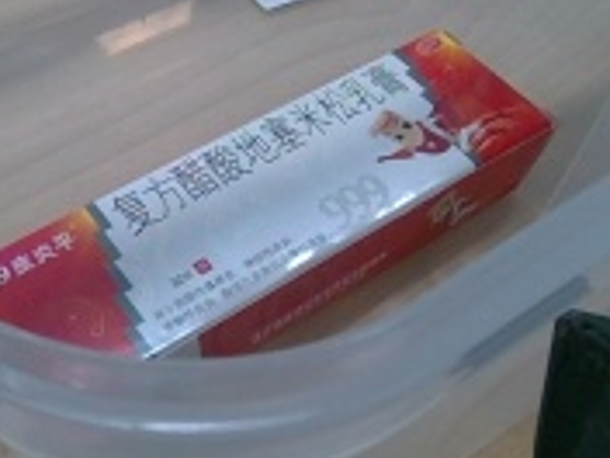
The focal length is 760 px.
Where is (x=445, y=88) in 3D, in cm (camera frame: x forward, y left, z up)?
(19.7, -3.3, 3.3)

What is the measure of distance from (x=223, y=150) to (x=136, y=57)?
0.258ft

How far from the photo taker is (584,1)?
0.281 m

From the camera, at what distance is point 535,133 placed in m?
0.197

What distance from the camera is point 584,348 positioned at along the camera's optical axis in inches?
3.41

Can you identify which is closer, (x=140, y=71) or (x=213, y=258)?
(x=213, y=258)

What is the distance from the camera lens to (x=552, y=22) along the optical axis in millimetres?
272

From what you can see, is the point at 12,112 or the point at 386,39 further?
the point at 386,39

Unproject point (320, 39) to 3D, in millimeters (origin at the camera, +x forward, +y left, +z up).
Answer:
(252, -3, 60)

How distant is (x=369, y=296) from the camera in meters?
0.188

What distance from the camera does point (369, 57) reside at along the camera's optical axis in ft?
0.817

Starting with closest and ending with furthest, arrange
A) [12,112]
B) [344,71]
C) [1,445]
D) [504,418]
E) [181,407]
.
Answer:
1. [181,407]
2. [1,445]
3. [504,418]
4. [12,112]
5. [344,71]

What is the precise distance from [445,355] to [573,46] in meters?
0.227

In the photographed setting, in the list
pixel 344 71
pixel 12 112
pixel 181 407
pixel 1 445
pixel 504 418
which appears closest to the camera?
pixel 181 407

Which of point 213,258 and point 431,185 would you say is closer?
point 213,258

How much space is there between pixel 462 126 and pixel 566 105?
0.069m

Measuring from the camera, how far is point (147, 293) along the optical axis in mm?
149

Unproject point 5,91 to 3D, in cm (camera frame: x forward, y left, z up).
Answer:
(21.9, 9.0, 4.2)

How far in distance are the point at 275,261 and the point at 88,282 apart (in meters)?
0.039

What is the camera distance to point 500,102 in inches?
7.77

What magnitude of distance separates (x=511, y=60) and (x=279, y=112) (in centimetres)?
10.2

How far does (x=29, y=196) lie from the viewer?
19.5 cm

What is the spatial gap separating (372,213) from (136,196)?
0.170ft
